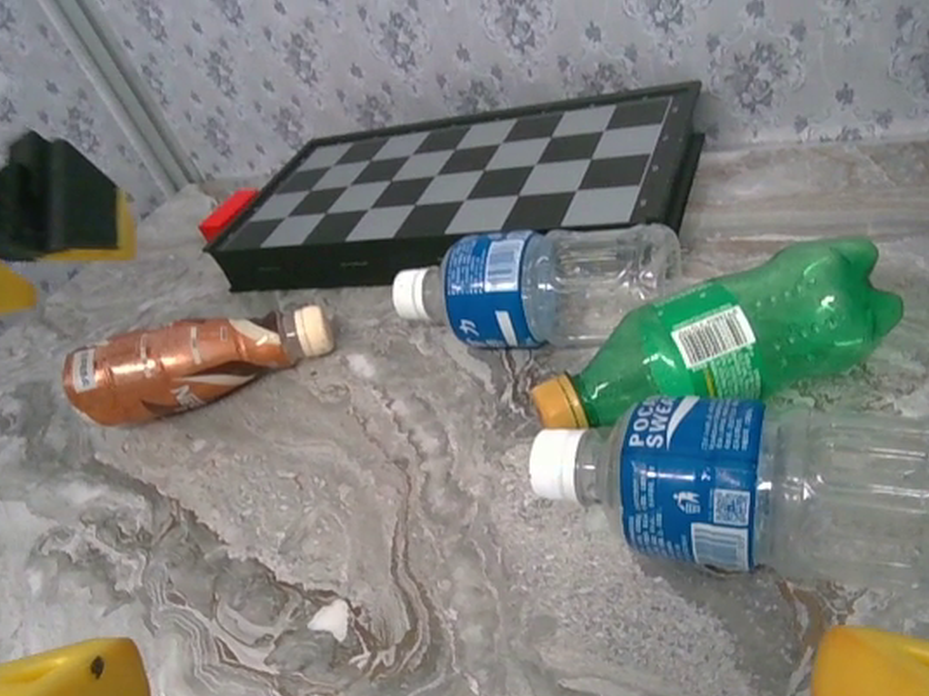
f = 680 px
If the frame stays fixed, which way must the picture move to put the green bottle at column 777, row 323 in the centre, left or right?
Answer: Left.
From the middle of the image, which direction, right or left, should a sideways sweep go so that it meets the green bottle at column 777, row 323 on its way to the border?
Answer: Right.
